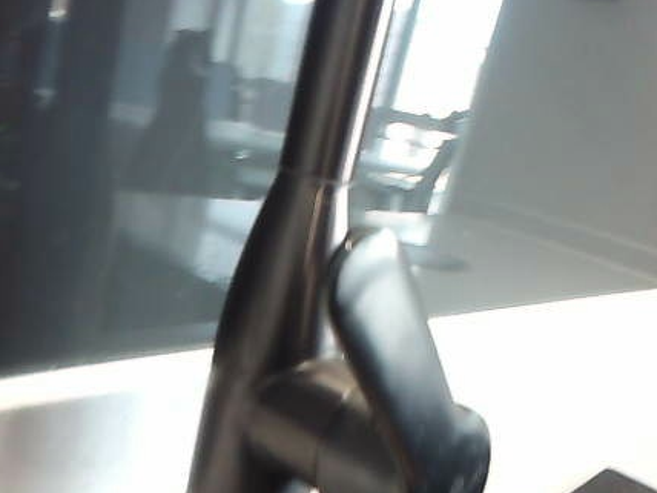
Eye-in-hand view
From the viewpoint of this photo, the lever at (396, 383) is fifteen centimetres away.
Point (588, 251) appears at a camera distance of sixty-four centimetres.
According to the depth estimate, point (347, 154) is twenty-one centimetres from the camera.
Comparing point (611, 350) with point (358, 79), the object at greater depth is point (611, 350).
